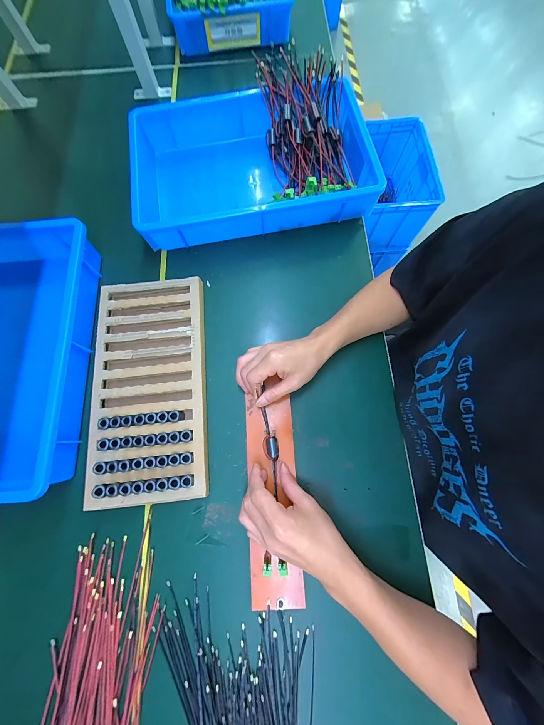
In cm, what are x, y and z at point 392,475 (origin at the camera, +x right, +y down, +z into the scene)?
(18.3, 17.1, 39.4)

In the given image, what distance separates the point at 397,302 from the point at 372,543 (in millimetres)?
350

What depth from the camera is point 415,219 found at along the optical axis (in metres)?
0.90

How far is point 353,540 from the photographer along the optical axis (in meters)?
0.36

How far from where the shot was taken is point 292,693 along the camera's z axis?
323 mm

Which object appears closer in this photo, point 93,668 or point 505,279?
point 505,279

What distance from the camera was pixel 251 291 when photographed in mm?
481

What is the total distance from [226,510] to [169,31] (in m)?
1.00

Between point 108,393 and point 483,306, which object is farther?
point 108,393

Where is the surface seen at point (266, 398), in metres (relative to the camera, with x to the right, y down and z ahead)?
(-0.008, 0.053, 0.385)

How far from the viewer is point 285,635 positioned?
1.111ft

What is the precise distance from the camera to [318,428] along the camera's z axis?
0.41 meters

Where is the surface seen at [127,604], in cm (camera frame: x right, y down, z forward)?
(-19.7, 33.1, 35.5)

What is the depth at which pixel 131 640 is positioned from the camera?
1.124 ft

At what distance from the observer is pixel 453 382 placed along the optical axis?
0.899 feet

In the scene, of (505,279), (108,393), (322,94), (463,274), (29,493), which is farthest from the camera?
(322,94)

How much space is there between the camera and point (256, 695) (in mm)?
322

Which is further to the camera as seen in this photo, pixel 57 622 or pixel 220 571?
pixel 57 622

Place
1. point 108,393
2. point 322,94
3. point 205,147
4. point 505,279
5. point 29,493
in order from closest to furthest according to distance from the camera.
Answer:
1. point 505,279
2. point 29,493
3. point 108,393
4. point 322,94
5. point 205,147

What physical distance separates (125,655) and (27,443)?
0.33 m

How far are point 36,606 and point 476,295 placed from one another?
2.545 ft

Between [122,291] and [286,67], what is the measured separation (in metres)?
0.49

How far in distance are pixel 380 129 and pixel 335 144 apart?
2.043ft
